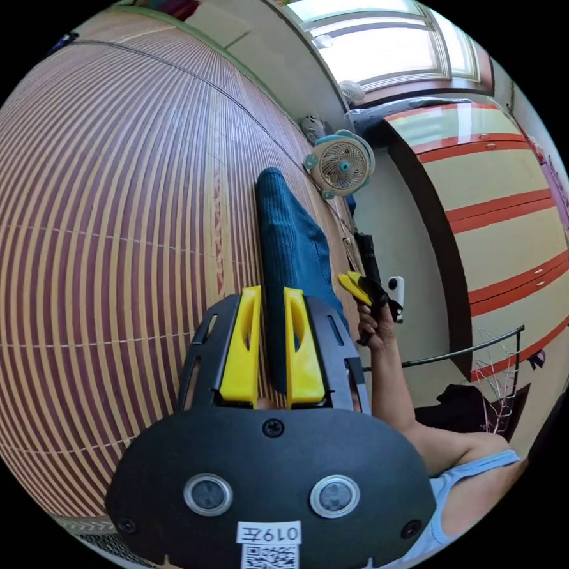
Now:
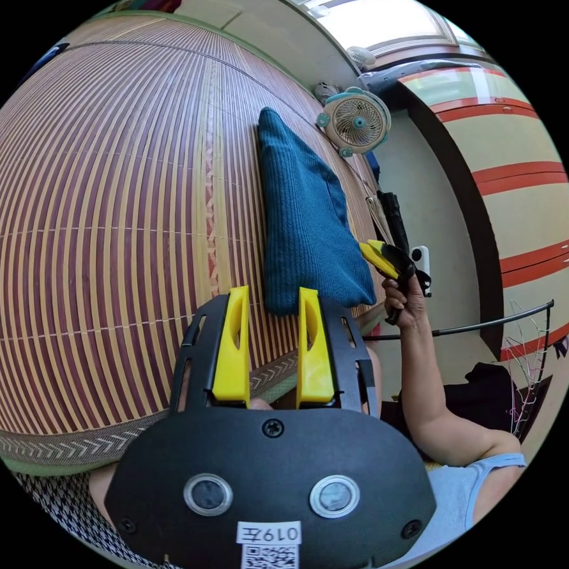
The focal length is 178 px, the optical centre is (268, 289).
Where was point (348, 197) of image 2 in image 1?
[330, 245]
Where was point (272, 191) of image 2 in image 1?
[275, 274]
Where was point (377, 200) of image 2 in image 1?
[353, 241]
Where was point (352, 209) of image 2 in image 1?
[333, 256]
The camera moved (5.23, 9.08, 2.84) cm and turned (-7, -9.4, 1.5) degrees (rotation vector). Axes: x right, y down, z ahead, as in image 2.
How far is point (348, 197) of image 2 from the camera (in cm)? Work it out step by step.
Match in image 1: (330, 245)
Lens distortion: too large to triangulate
Estimated depth ≈ 65.9 cm
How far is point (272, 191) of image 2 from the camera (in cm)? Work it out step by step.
Match in image 1: (275, 274)
Lens distortion: too large to triangulate
Estimated depth ≈ 25.4 cm
